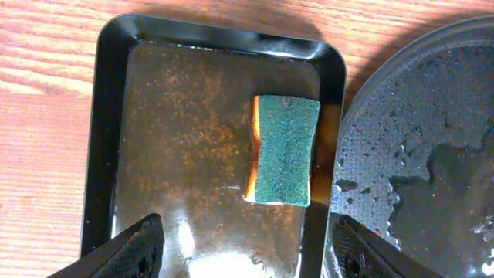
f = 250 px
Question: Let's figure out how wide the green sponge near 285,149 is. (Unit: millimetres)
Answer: about 48 mm

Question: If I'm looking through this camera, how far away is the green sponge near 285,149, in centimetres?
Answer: about 20.3 cm

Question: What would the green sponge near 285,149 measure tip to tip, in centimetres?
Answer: about 8.8 cm

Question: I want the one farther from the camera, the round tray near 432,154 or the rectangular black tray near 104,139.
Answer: the round tray

